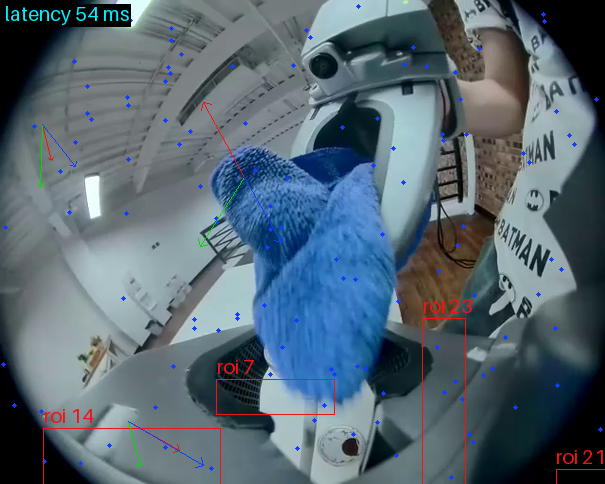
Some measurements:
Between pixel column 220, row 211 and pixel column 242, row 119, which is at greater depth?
Probably pixel column 220, row 211.
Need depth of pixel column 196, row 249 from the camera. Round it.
Its depth is about 3.2 meters.
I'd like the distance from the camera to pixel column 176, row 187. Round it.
The camera is 2.8 meters from pixel column 176, row 187.
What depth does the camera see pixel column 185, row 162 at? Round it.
2.8 meters or so.
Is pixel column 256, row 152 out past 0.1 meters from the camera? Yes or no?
No.
